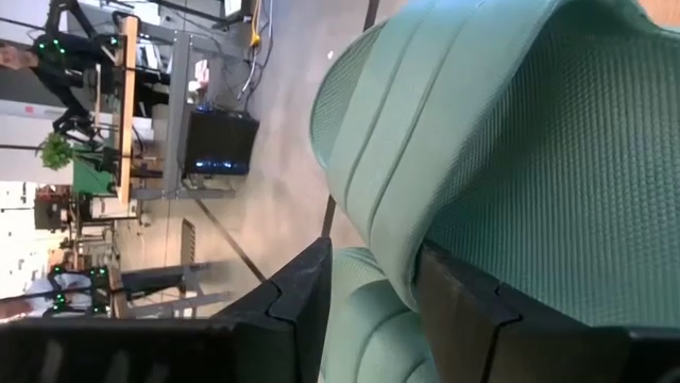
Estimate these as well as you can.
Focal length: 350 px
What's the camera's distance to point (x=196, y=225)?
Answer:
372.8 cm
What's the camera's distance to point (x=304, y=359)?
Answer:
6.3 cm
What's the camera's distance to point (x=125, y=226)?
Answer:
583.7 cm
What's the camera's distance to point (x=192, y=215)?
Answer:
383.1 cm
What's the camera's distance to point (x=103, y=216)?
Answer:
550.6 cm
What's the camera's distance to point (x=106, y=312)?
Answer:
280.3 cm
